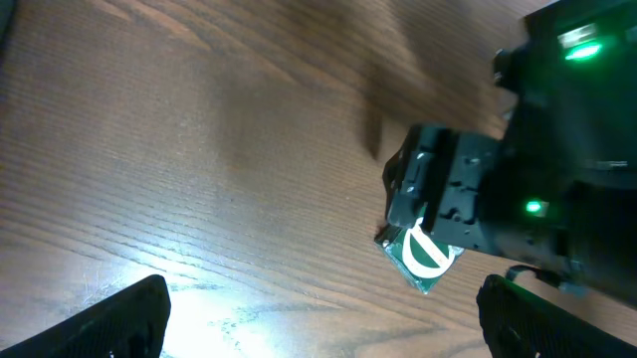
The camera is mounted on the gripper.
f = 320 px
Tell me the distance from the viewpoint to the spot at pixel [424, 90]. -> Approx. 313 millimeters
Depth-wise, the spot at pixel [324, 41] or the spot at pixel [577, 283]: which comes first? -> The spot at pixel [577, 283]
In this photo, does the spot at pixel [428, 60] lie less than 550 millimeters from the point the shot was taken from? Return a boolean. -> True
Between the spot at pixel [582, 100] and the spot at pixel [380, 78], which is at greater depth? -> The spot at pixel [380, 78]
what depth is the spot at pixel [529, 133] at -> Approx. 163 millimeters
